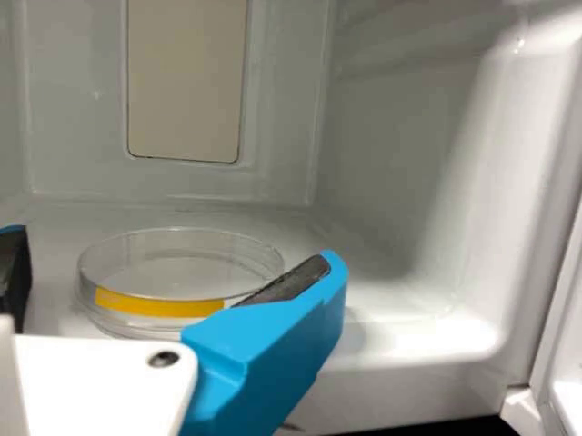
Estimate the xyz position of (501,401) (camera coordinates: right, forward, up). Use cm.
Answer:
(7.6, 14.9, -6.7)

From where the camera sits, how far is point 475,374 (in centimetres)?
14.3

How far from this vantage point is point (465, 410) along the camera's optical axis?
14.7 centimetres

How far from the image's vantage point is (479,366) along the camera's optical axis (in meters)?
0.14

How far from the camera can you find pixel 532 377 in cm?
14.6

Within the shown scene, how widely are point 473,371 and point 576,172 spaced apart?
7.4 cm

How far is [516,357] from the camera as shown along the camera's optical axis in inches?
5.70

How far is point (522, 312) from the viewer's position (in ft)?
0.46

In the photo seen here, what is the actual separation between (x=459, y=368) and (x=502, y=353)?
1.7 cm

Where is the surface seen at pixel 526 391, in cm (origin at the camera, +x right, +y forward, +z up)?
(8.5, 14.8, -6.3)

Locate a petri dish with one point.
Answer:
(164, 272)

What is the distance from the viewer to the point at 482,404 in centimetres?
14.8

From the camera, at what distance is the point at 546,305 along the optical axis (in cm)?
14.1
